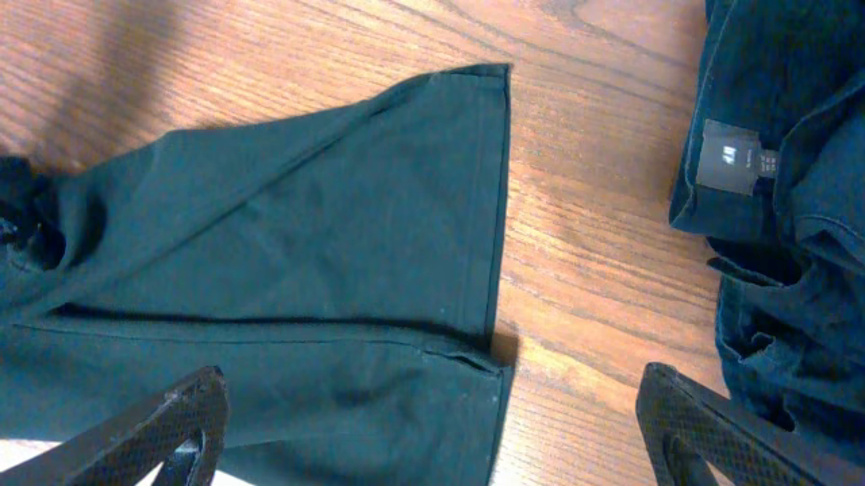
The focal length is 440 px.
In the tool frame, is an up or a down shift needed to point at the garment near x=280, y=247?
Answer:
Go down.
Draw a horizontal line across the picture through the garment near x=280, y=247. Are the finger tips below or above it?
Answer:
In the picture, the finger tips are below the garment near x=280, y=247.
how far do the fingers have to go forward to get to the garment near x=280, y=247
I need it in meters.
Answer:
0.206m from the fingertips.
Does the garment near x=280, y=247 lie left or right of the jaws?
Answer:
For the garment near x=280, y=247, it's left.
